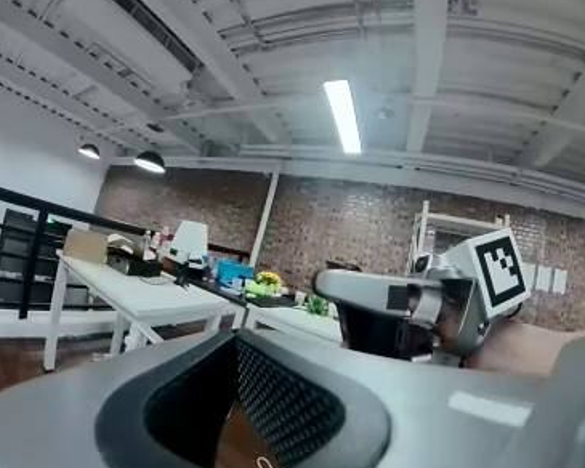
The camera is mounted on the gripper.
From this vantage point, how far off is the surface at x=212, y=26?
1.81 m
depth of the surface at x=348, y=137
2.55 m
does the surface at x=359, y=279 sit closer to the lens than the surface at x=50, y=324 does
yes
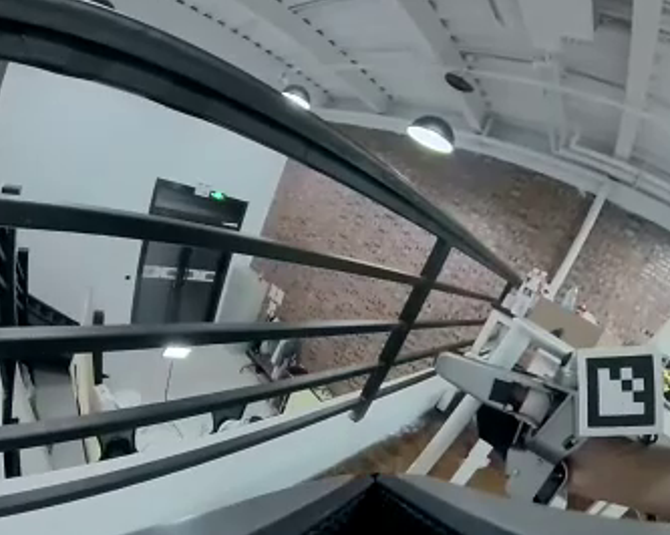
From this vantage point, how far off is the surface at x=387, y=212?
4.96 m
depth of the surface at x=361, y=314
5.03 m
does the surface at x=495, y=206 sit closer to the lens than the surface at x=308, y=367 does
yes
